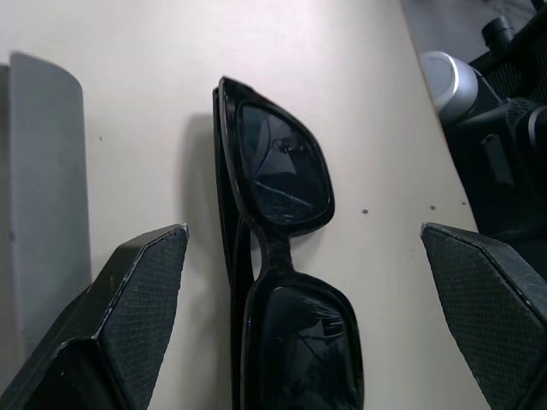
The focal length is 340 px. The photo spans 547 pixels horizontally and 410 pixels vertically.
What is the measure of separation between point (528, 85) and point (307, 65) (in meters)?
0.504

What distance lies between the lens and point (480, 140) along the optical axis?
315mm

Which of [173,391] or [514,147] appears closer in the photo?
[173,391]

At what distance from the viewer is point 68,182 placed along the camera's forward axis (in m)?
0.086

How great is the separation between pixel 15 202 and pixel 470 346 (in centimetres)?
11.1

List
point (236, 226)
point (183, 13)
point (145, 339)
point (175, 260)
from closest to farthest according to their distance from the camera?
point (145, 339) < point (175, 260) < point (236, 226) < point (183, 13)

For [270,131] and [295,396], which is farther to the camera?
[270,131]

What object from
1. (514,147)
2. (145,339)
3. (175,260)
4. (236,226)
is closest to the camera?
(145,339)

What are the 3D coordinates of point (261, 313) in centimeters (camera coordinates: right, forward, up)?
(-0.3, 10.1, -3.1)

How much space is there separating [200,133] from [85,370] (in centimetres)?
10.1

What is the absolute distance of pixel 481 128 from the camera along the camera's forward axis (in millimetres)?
317

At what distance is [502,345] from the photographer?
0.216ft

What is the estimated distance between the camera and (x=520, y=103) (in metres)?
0.306

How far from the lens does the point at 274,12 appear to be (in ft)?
0.577

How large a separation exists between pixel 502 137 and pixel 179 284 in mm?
318

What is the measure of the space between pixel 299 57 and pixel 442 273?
12.8 cm

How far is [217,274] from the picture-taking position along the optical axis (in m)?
0.122

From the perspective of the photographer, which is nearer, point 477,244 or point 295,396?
point 477,244

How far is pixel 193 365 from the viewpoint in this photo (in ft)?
0.360

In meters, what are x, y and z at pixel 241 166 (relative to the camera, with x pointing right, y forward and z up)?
(-0.010, 0.117, 0.014)

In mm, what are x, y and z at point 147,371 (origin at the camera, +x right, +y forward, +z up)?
(-26, 71, -35)

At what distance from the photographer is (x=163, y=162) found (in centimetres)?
13.1

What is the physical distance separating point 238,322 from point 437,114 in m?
0.154
